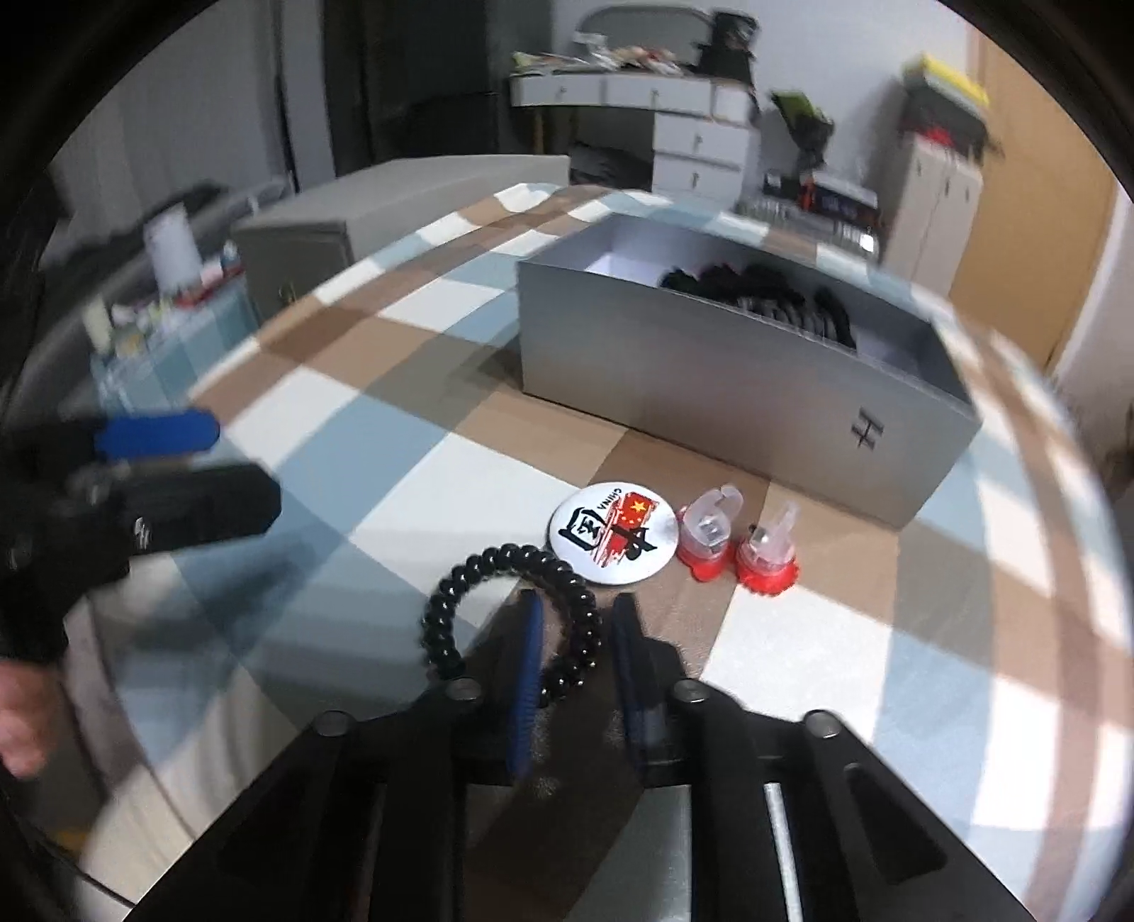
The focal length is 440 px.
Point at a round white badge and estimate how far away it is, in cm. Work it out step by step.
Position in the image: (616, 532)
Opposite edges: (548, 533), (677, 533)
Apparent size = 677 - 548 = 129 px
Real size: about 4.2 cm
Distance from the camera = focal length * real size / apparent size = 440 * 4.2 / 129 = 14.3 cm
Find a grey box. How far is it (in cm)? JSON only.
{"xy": [868, 430], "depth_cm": 12.7}
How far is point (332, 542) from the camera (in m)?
0.14
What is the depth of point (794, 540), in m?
0.15
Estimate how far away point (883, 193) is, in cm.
104.1
